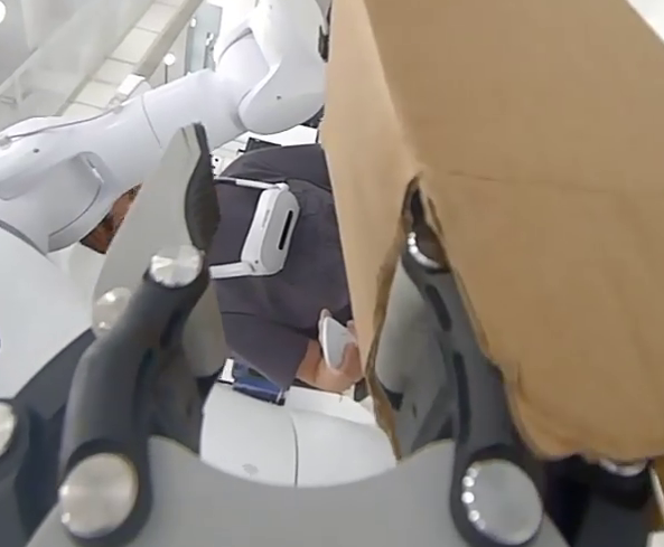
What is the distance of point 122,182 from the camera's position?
57.1 centimetres

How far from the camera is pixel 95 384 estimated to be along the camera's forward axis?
73 mm

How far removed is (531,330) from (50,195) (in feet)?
1.864

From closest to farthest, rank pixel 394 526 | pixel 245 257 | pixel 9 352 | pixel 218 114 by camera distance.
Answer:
1. pixel 394 526
2. pixel 9 352
3. pixel 218 114
4. pixel 245 257

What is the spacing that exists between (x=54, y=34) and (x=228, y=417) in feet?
20.632

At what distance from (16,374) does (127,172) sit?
0.798ft

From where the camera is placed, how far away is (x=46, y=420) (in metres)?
0.078

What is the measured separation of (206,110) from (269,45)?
0.339ft

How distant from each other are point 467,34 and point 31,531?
109 mm

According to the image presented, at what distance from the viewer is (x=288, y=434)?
0.497 meters

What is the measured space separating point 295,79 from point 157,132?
179mm

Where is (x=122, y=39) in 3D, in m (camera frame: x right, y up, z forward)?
(-2.676, 2.877, 6.166)

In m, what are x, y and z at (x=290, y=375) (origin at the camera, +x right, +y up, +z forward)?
(-0.071, -0.161, 0.947)

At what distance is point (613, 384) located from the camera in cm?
7.4

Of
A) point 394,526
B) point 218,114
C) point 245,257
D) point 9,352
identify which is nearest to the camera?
point 394,526

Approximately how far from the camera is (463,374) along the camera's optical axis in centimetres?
7.5

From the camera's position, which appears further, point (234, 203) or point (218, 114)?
point (234, 203)

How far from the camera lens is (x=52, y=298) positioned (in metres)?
0.432

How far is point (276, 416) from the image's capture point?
0.515 metres

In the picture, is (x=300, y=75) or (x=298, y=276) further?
(x=298, y=276)

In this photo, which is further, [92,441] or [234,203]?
[234,203]

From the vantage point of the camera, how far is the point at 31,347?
406 millimetres

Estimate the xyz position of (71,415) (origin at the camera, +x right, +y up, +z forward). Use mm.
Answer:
(-33, -18, 72)
